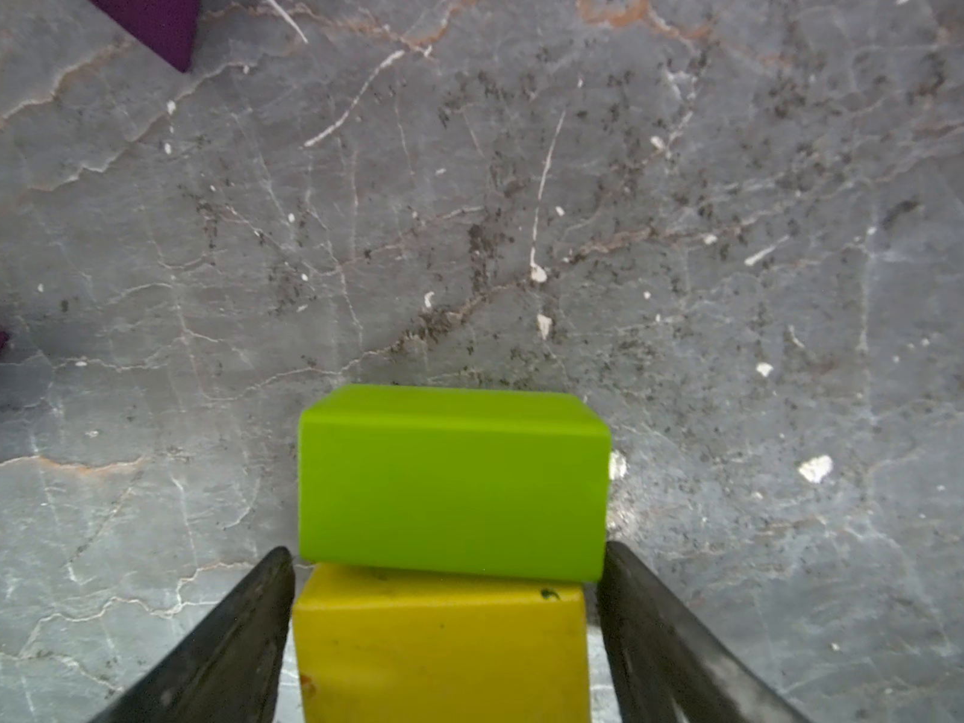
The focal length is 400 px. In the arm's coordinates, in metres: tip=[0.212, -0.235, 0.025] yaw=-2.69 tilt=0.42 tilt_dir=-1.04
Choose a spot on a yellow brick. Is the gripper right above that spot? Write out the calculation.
Yellow brick: at (441, 644)
Going straight down, the gripper lands at: (445, 573)
Offset right in the image: about 0.000 m
Offset up in the image: about 0.000 m
Image right, in the arm's axes = (cos(yaw), sin(yaw)) = (cos(-2.69), sin(-2.69)) = (-0.900, -0.436)
Image up, in the arm's axes = (-sin(yaw), cos(yaw)) = (0.436, -0.900)
Move = offset right * image right + offset up * image up = 0.000 * (-0.900, -0.436) + 0.000 * (0.436, -0.900) = (0.000, 0.000) m
New position = tip + move = (0.212, -0.235) + (0.000, 0.000) = (0.212, -0.235) m
Distance to move = sqrt(0.000^2 + 0.000^2) = 0.000 m
Lined up (within 0.02 m)? 0.000 < 0.02, so yes
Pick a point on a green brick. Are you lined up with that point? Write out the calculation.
Green brick: at (453, 482)
Going straight down, the gripper lands at: (445, 573)
Offset right in the image: about 0.002 m
Offset up in the image: about 0.028 m
Image right, in the arm's axes = (cos(yaw), sin(yaw)) = (cos(-2.69), sin(-2.69)) = (-0.900, -0.436)
Image up, in the arm's axes = (-sin(yaw), cos(yaw)) = (0.436, -0.900)
Move = offset right * image right + offset up * image up = 0.002 * (-0.900, -0.436) + 0.028 * (0.436, -0.900) = (0.010, -0.026) m
New position = tip + move = (0.212, -0.235) + (0.010, -0.026) = (0.222, -0.261) m
Distance to move = sqrt(0.010^2 + (-0.026)^2) = 0.028 m
Lined up (within 0.02 m)? 0.028 >= 0.02, so no
